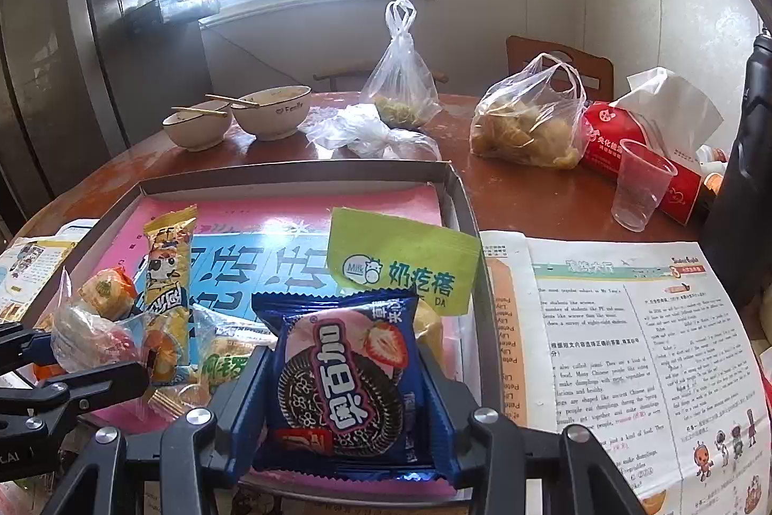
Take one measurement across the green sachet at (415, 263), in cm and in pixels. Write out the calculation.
Physical span ≈ 7.2 cm
Edges: (328, 239), (474, 280)
Apparent span = √((474 − 328)² + (280 − 239)²) = 152 px
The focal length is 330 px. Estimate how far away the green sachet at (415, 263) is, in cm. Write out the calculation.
Depth = focal length × physical span / apparent span = 330 × 7.2 / 152 = 15.6 cm
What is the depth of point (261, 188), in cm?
27.1
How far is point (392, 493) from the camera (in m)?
0.104
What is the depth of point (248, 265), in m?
0.212
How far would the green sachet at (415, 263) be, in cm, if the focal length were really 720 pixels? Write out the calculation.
Depth = focal length × physical span / apparent span = 720 × 7.2 / 152 = 34.1 cm
